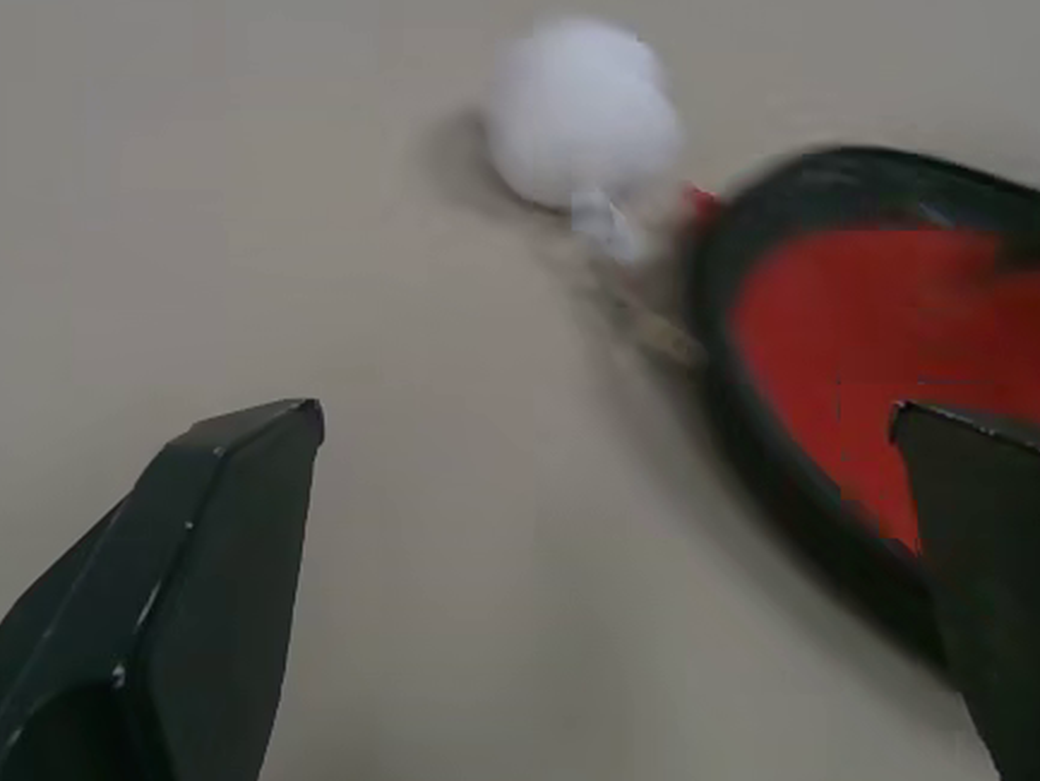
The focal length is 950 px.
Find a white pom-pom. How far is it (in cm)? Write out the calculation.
Position in the image: (577, 111)
Endpoints: (490, 140), (664, 84)
Apparent size = √((664 − 490)² + (140 − 84)²) = 183 px
Actual size ≈ 5.4 cm
Distance from the camera = focal length × actual size / apparent size = 950 × 5.4 / 183 = 28.0 cm
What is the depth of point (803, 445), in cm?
20.0
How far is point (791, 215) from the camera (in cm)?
26.5
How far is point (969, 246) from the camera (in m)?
0.27
